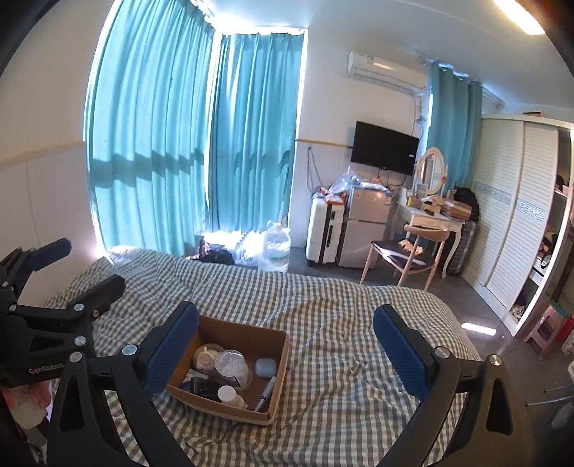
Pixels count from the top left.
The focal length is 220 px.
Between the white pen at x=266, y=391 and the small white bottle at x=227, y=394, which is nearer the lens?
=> The small white bottle is closest.
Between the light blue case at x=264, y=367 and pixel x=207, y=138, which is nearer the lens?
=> The light blue case at x=264, y=367 is closest.
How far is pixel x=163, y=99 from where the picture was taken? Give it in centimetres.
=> Depth: 113.9 centimetres.
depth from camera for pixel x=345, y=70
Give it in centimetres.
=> Estimated at 173.3 centimetres.
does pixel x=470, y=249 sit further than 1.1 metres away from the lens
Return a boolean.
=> True
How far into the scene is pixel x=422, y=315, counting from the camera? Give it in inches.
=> 23.5 inches or so.
